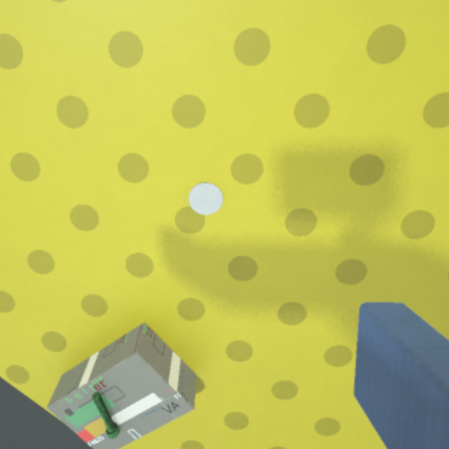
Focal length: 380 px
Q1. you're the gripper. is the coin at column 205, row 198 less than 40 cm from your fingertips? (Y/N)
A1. Y

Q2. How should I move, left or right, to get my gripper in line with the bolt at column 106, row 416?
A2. left

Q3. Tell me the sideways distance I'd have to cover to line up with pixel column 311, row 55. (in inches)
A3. 3.2 right

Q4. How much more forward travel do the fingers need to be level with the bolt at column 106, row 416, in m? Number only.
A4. 0.158

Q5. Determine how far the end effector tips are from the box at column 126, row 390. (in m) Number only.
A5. 0.210

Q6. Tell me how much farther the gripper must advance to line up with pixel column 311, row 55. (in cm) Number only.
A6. 13.6

